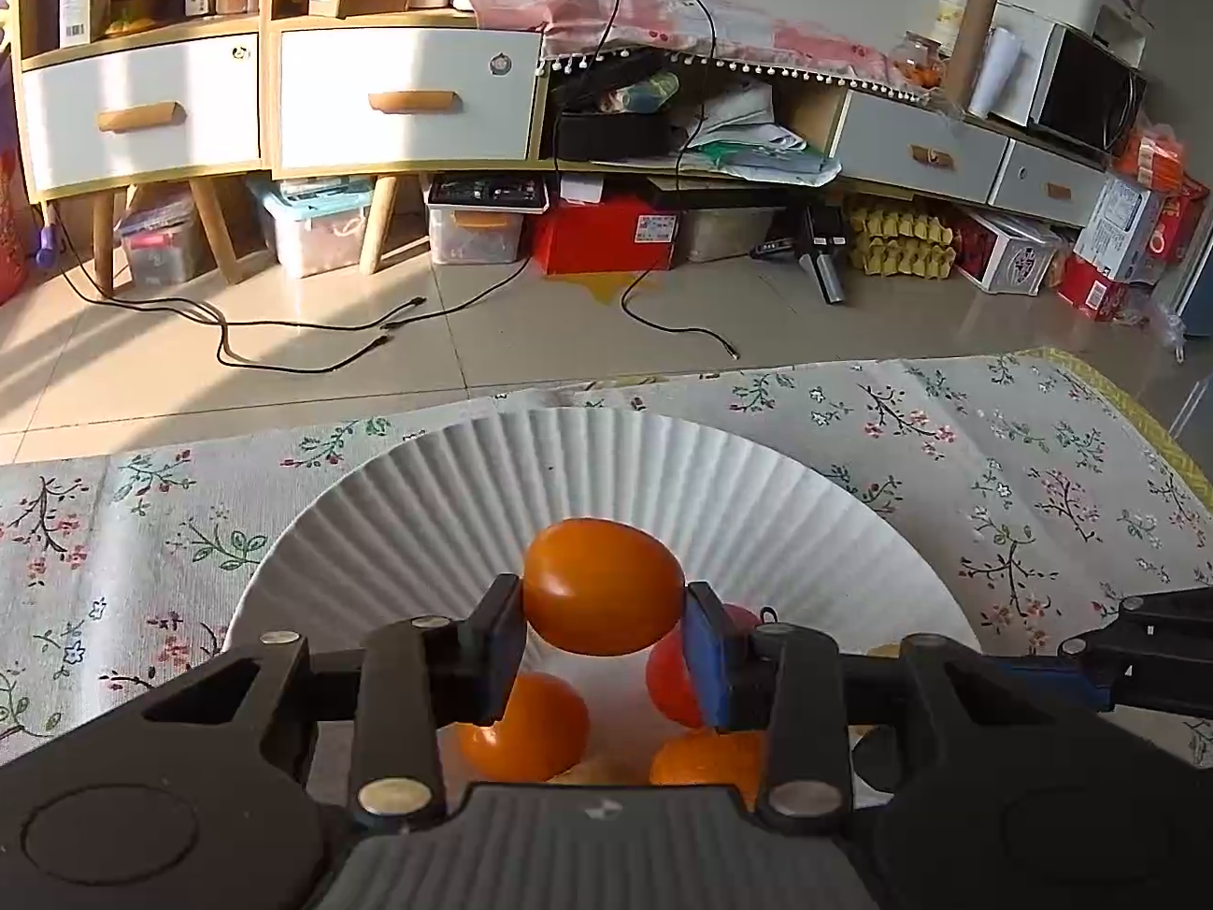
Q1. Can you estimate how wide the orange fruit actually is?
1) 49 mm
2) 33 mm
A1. 2)

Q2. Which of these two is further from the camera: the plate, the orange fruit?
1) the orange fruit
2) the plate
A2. 2)

